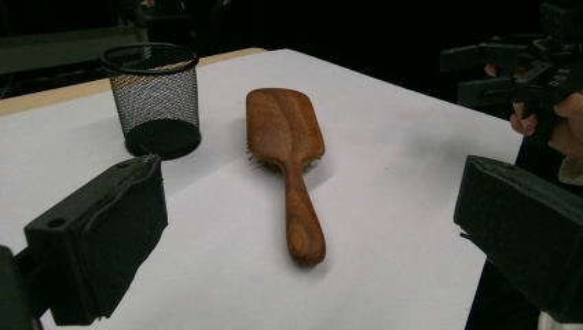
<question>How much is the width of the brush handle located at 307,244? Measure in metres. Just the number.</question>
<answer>0.025</answer>
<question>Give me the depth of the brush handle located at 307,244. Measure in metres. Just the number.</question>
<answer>0.223</answer>
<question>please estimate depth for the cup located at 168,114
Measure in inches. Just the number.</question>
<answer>11.5</answer>
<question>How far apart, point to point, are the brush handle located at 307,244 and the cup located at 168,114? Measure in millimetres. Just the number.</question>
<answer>185</answer>
